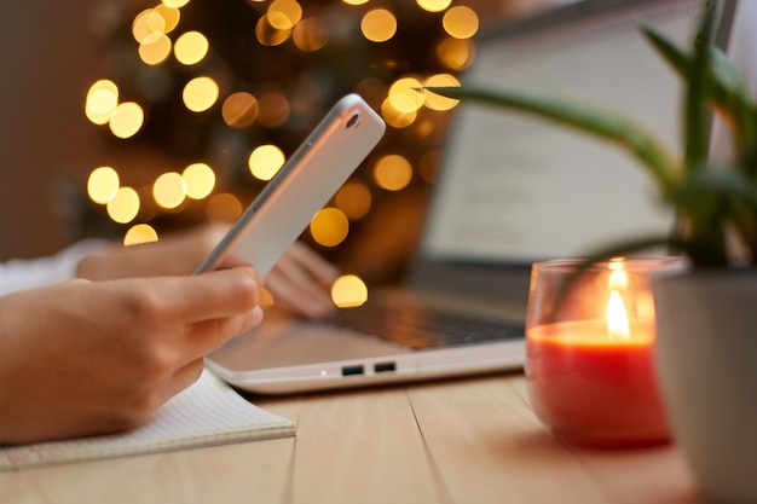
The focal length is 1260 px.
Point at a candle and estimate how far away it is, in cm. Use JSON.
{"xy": [596, 352], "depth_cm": 54.8}
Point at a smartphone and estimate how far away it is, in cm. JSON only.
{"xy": [302, 186], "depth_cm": 62.2}
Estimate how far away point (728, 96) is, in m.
0.475
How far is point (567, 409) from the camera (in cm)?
55.7
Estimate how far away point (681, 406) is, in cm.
48.1
